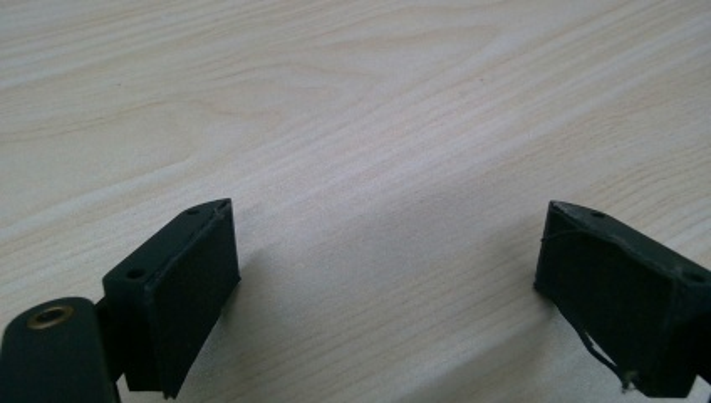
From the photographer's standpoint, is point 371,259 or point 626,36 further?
point 626,36

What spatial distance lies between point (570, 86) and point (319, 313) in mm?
121

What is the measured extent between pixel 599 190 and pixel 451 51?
0.074 m

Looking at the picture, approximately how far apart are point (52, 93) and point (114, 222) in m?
0.066

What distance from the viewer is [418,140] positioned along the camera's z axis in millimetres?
123

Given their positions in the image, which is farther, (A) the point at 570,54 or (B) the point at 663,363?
(A) the point at 570,54

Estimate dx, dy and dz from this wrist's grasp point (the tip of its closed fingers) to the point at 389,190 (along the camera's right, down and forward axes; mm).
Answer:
(1, -11, 0)

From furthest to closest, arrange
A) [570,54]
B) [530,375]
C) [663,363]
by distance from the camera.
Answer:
[570,54], [530,375], [663,363]

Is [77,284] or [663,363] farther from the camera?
[77,284]

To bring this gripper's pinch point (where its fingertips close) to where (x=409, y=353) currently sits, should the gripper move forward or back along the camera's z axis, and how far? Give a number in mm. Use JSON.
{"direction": "back", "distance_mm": 22}

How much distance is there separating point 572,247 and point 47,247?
0.460 ft

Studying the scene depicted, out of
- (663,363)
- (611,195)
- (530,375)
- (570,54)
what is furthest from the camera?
(570,54)

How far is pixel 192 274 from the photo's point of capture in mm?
70

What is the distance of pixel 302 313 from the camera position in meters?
0.097

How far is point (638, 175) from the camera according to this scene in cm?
11.5

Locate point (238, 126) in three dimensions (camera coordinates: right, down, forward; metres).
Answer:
(-0.041, -0.026, 0.126)

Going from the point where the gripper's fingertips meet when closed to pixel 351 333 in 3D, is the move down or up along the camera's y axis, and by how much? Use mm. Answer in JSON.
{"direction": "down", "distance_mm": 27}

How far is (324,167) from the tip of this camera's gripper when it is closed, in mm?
28

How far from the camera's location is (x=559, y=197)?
0.112 metres

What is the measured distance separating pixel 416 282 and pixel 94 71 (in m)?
0.144

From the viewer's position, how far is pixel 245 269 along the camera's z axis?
0.336 ft

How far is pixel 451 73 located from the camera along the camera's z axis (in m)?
0.137

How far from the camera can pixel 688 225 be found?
0.107 m

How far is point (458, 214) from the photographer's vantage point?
0.358 feet

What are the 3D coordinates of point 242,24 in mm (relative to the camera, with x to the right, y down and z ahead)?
(-48, -74, 152)

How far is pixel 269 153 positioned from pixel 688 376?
11.3 centimetres

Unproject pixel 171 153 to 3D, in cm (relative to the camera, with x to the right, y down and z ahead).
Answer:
(-6.1, -1.6, 12.1)
